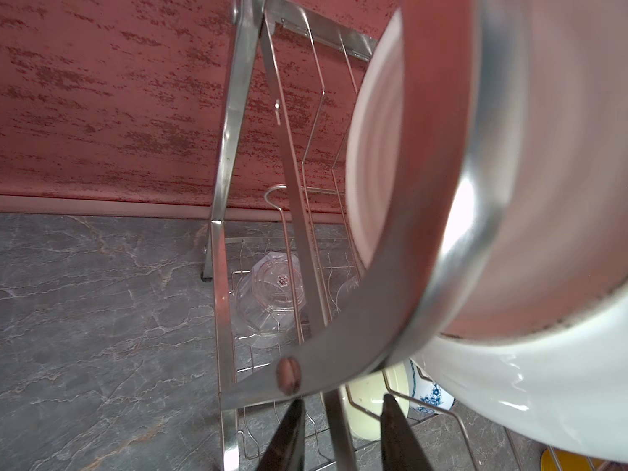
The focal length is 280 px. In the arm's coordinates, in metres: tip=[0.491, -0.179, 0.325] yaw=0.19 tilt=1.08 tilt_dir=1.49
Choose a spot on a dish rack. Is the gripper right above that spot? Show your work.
Dish rack: pixel (279, 373)
Going straight down, the gripper lands at: (339, 414)
Error right in the image ~ -0.022 m
Error up in the image ~ 0.010 m
Image right, in the arm's axes = (cos(yaw), sin(yaw)) = (cos(0.19), sin(0.19)) = (0.982, 0.189)
Image up, in the arm's axes = (-sin(yaw), cos(yaw)) = (-0.189, 0.982)
Move = error right * image right + error up * image up = -0.022 * (0.982, 0.189) + 0.010 * (-0.189, 0.982) = (-0.023, 0.006) m
New position = tip + move = (0.491, -0.179) + (-0.023, 0.006) = (0.468, -0.173) m
Length of the move = sqrt((-0.023)**2 + 0.006**2) = 0.024 m
Lined up (within 0.02 m)? 0.024 >= 0.02, so no
